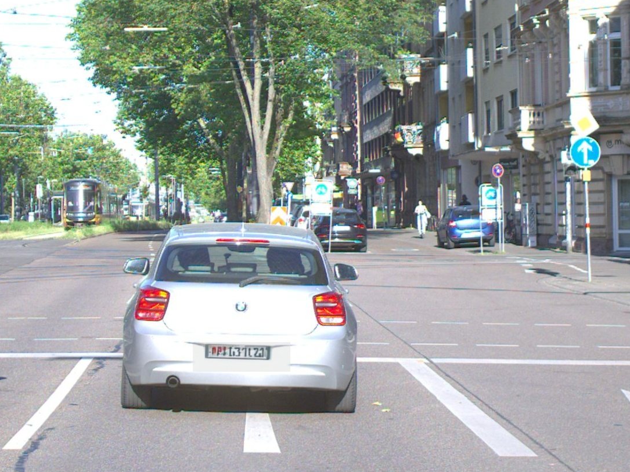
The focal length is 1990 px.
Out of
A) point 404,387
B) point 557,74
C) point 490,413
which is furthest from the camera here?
point 557,74

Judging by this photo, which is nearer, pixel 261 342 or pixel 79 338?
pixel 261 342

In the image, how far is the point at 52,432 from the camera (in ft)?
44.3

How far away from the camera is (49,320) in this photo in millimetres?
25795

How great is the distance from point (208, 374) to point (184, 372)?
19cm

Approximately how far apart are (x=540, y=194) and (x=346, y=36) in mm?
9124

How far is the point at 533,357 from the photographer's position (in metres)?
21.1

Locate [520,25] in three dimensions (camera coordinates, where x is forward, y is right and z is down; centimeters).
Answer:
(7695, 793, -808)

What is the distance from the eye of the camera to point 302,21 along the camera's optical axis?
76.7 meters

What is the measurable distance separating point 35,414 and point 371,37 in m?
60.2

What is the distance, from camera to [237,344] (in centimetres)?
1431

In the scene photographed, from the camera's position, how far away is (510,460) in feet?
41.6

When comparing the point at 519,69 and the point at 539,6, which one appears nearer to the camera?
the point at 539,6

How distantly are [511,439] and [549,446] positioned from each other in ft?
1.38

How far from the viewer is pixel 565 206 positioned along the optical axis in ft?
221

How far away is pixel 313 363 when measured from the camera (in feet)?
47.1

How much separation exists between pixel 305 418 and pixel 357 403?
43cm

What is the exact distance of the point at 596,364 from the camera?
66.8 ft

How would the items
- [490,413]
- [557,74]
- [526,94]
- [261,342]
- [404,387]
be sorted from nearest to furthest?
[261,342] < [490,413] < [404,387] < [557,74] < [526,94]

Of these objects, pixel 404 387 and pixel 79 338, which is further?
pixel 79 338

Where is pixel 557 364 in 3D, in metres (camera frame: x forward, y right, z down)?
(20.26, 2.45, 1.30)

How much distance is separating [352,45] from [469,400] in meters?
58.3

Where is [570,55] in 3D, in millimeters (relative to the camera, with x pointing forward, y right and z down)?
(66476, 8508, -5990)
